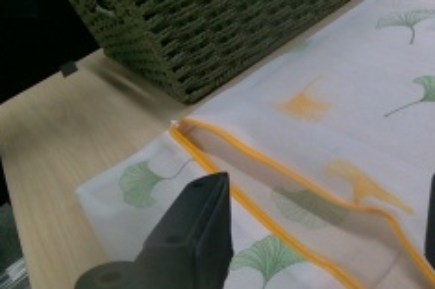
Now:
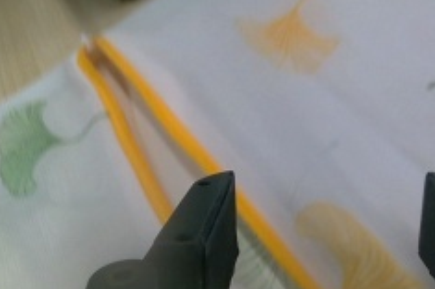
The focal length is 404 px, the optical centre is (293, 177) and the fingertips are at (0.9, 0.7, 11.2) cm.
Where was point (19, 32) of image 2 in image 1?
[116, 131]
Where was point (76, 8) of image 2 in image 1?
[154, 113]
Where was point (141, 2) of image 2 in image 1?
[203, 102]
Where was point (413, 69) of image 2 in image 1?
[376, 111]
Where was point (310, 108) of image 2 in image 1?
[321, 137]
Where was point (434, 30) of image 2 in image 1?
[384, 92]
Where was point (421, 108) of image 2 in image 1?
[383, 126]
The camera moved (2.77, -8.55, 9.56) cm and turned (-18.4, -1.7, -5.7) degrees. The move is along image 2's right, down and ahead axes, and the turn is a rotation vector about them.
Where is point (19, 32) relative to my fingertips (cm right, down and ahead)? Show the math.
In image 1: (116, 131)
Lens distortion: small
With the camera's turn undone = (116, 131) rotated by (18.4, 1.7, 5.7) degrees = (126, -28)
Disparity in x = 126 - 19 = 107 px
Pixels from centre = 126 - 293 = -167 px
Depth = (focal length * move right - pixels from centre * move ahead) / disparity = (404 * 2.77 - (-167) * 9.56) / 107 = (1119.08 - (-1596.52)) / 107 = 2715.6 / 107 = 25.4 cm
Right of the camera: about -17.5 cm
Down from the camera: about -9.2 cm
From the fingertips = (right, down, depth) - fingertips = (-17.5, -9.2, 25.4) - (0.9, 0.7, 11.2) = (-18.4, -9.9, 14.2) cm
Would the fingertips close on that exact spot? no
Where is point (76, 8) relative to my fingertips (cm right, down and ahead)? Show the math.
In image 1: (154, 113)
Lens distortion: small
With the camera's turn undone = (154, 113) rotated by (18.4, 1.7, 5.7) degrees = (167, -46)
Disparity in x = 167 - 76 = 91 px
Pixels from centre = 167 - 293 = -126 px
Depth = (focal length * move right - pixels from centre * move ahead) / disparity = (404 * 2.77 - (-126) * 9.56) / 91 = (1119.08 - (-1204.56)) / 91 = 2323.64 / 91 = 25.5 cm
Right of the camera: about -13.8 cm
Down from the camera: about -10.8 cm
From the fingertips = (right, down, depth) - fingertips = (-13.8, -10.8, 25.5) - (0.9, 0.7, 11.2) = (-14.7, -11.5, 14.3) cm
Would the fingertips close on that exact spot? no
